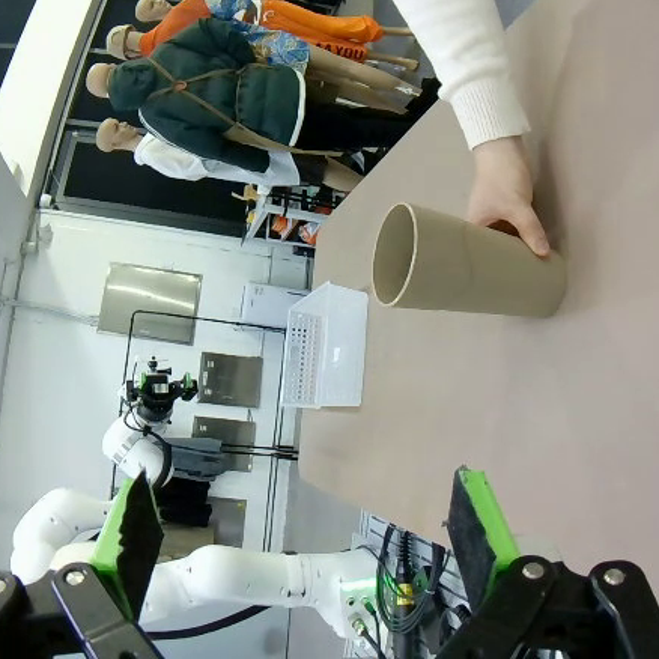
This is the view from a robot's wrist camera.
Jaw opening for the cup @ <465, 259>?
Answer:
The real-world width of the cup @ <465, 259> is close to 7.1cm.
Say the depth of the cup @ <465, 259>.
Answer:
The cup @ <465, 259> appears at a camera distance of 40.5cm.
